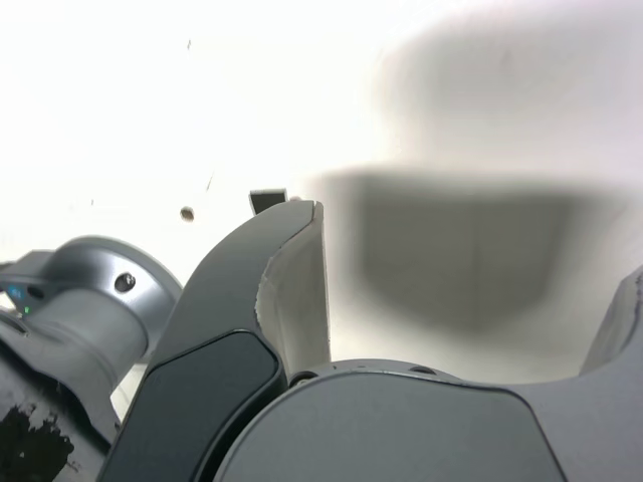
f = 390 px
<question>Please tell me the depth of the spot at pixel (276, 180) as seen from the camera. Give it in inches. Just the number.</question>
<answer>7.7</answer>
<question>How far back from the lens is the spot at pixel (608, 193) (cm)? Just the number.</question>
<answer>16.4</answer>
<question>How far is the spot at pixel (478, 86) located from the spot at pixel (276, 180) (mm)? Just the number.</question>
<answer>98</answer>
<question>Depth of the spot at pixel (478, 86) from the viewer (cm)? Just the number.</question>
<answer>15.3</answer>
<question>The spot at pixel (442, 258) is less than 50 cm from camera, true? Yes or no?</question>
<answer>yes</answer>
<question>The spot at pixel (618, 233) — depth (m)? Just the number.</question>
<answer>0.172</answer>
